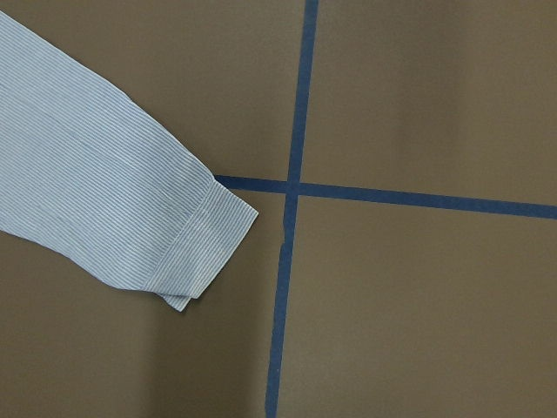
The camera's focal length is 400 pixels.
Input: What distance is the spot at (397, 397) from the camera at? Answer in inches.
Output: About 12.4 in.
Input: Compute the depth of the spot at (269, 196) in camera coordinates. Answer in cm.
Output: I'd say 31.8 cm.
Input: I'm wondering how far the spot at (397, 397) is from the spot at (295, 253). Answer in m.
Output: About 0.137 m, straight-line.
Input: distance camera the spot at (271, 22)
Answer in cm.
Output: The depth is 31.4 cm.
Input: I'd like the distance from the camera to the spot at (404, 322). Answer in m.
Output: About 0.312 m.
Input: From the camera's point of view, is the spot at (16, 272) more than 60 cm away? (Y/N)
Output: N
